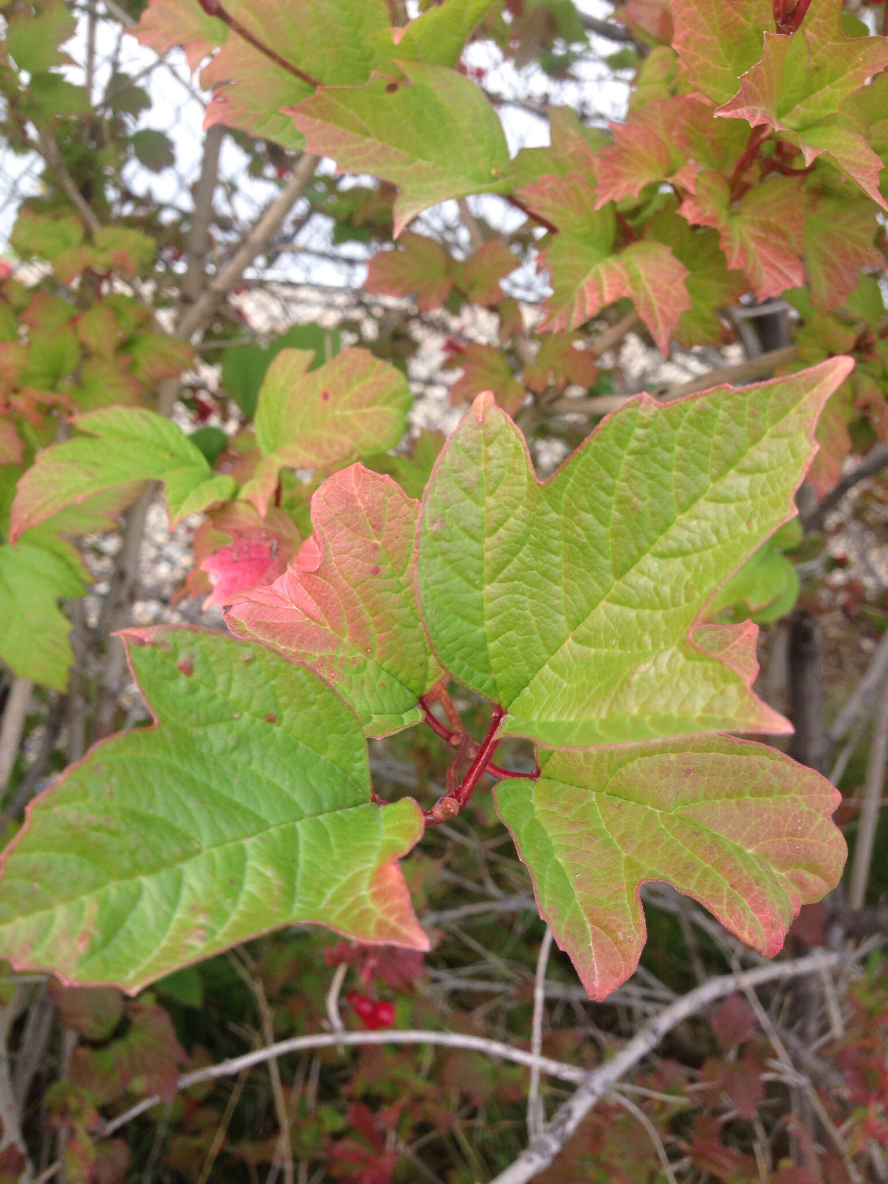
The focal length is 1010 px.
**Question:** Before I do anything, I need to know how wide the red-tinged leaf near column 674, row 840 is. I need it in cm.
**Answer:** 5.3 cm

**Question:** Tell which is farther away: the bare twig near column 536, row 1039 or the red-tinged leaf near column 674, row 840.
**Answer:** The bare twig

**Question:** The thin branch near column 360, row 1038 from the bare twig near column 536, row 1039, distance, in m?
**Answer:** 0.057 m

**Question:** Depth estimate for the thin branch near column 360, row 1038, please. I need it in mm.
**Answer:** 310 mm

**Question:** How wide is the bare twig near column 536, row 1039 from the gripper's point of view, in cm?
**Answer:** 0.3 cm

